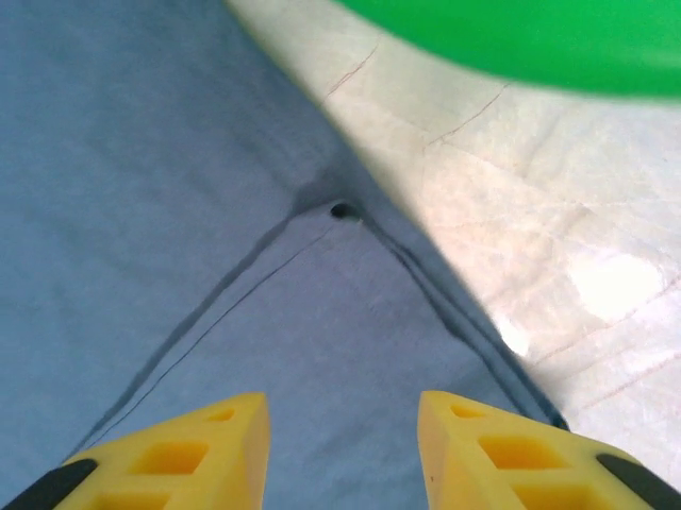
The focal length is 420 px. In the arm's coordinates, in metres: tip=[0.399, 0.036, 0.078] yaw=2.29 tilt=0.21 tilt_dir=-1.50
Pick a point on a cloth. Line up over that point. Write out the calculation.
Cloth: pixel (204, 252)
Going straight down, the gripper lands at: (369, 296)
Offset right in the image ~ -0.062 m
Offset up in the image ~ 0.014 m
Image right, in the arm's axes = (cos(yaw), sin(yaw)) = (cos(2.29), sin(2.29)) = (-0.659, 0.752)
Image up, in the arm's axes = (-sin(yaw), cos(yaw)) = (-0.752, -0.659)
Move = offset right * image right + offset up * image up = -0.062 * (-0.659, 0.752) + 0.014 * (-0.752, -0.659) = (0.030, -0.056) m
New position = tip + move = (0.399, 0.036) + (0.030, -0.056) = (0.429, -0.020) m
Distance to move = sqrt(0.030**2 + (-0.056)**2) = 0.064 m
Lined up to begin with (within 0.02 m)? 0.064 >= 0.02, so no
